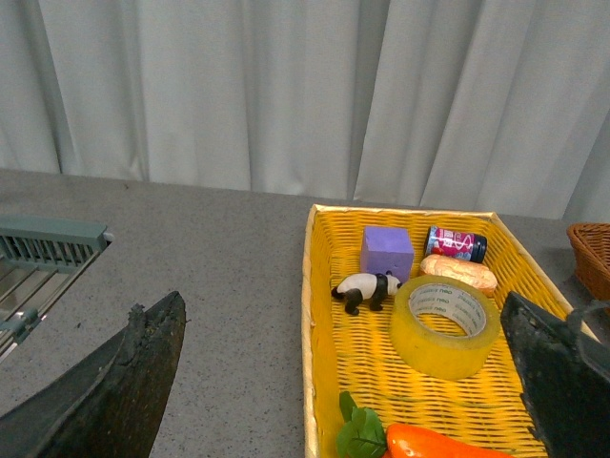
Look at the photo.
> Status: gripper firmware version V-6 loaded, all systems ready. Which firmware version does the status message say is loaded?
The loaded firmware version is V-6.
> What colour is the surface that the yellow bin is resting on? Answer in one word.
Grey
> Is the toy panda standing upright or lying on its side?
The toy panda is standing on its legs.
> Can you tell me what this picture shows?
A yellow bin holding a roll of tape, a toy panda, a purple block, a can, a bread-like item and a toy carrot sits on a grey speckled surface in front of a pale curtain, with dark gripper fingers in the foreground.
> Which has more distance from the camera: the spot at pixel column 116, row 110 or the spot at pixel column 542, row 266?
The spot at pixel column 116, row 110.
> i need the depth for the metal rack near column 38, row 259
620 mm.
